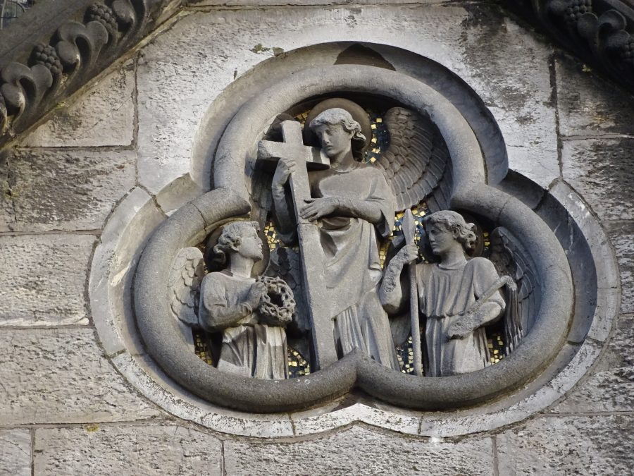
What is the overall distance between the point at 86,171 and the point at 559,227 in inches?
110

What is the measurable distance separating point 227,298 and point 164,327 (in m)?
0.52

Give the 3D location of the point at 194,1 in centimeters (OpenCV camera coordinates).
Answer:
(-77, -148, 2039)

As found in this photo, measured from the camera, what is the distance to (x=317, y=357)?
18.2m

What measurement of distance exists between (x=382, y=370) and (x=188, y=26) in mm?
3294

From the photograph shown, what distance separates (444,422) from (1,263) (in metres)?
2.71

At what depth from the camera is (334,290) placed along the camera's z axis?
736 inches

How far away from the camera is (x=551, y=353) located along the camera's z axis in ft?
59.7

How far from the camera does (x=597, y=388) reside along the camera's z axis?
17891 mm

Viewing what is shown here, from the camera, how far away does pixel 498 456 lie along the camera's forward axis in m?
17.5

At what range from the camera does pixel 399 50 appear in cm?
2030

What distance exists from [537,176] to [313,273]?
5.05 ft

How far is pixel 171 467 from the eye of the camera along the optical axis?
17312 millimetres

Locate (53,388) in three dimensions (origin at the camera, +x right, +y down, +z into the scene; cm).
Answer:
(-143, 82, 1773)

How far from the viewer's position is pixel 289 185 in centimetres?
1944

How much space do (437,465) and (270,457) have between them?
0.89 m

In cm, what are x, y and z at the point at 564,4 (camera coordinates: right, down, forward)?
(150, -141, 1977)

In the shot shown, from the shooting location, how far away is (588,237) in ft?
61.9
